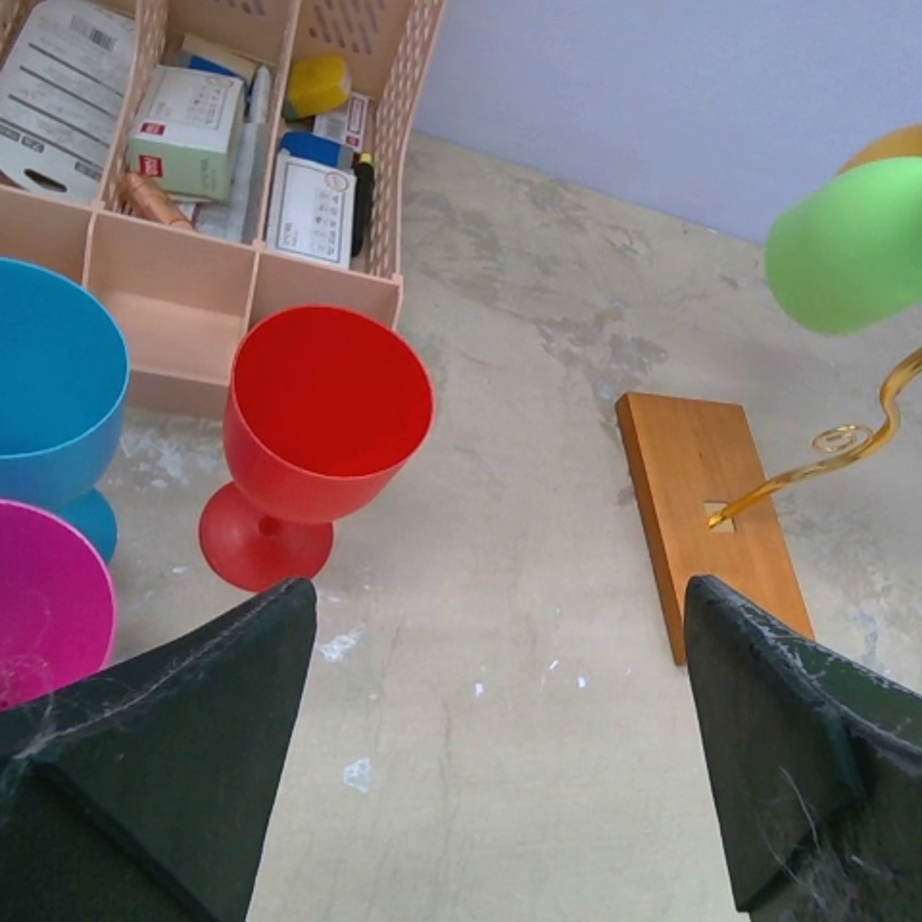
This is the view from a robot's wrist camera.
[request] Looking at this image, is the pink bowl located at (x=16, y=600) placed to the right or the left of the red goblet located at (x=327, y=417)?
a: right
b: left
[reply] b
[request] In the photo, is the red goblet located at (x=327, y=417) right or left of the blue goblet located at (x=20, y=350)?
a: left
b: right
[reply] b
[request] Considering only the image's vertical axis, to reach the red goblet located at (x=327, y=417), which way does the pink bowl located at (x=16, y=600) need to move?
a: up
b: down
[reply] a
